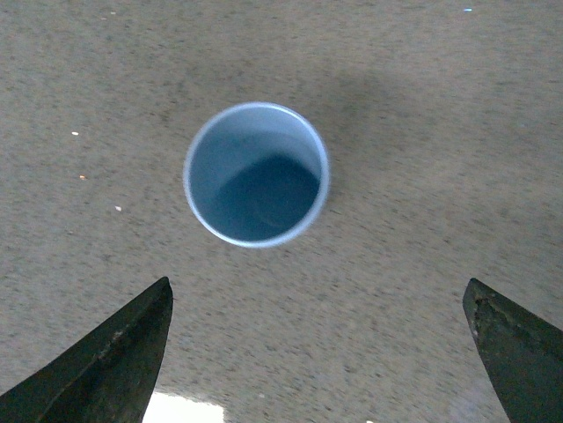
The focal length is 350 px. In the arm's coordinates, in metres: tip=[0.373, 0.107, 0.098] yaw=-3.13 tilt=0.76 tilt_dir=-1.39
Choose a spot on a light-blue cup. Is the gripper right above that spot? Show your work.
Light-blue cup: at (260, 197)
Where the gripper would land: (324, 295)
Error right in the picture ~ -0.051 m
Error up in the picture ~ 0.076 m
Picture right, in the arm's axes = (cos(yaw), sin(yaw)) = (cos(-3.13), sin(-3.13)) = (-1.000, -0.012)
Picture up, in the arm's axes = (-sin(yaw), cos(yaw)) = (0.012, -1.000)
Move = error right * picture right + error up * picture up = -0.051 * (-1.000, -0.012) + 0.076 * (0.012, -1.000) = (0.052, -0.075) m
New position = tip + move = (0.373, 0.107) + (0.052, -0.075) = (0.425, 0.032) m
Distance to move = sqrt(0.052**2 + (-0.075)**2) = 0.091 m
Lined up (within 0.02 m)? 0.091 >= 0.02, so no
